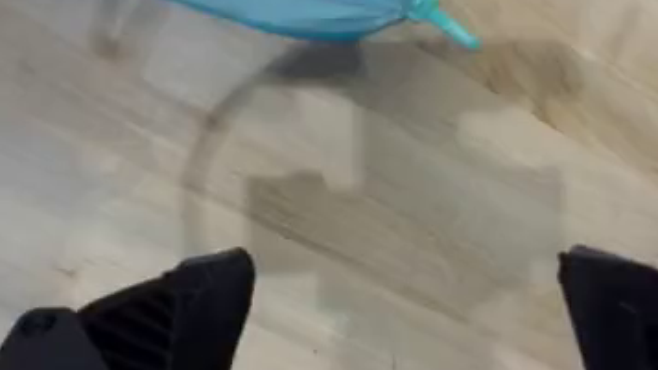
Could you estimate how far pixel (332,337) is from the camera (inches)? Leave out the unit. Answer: 16.3
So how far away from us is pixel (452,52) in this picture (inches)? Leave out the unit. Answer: 15.5
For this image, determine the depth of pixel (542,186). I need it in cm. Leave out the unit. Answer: 40.8
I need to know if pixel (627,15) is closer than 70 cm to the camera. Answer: Yes.
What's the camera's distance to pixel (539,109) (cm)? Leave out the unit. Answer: 40.1
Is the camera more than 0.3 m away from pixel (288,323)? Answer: Yes.
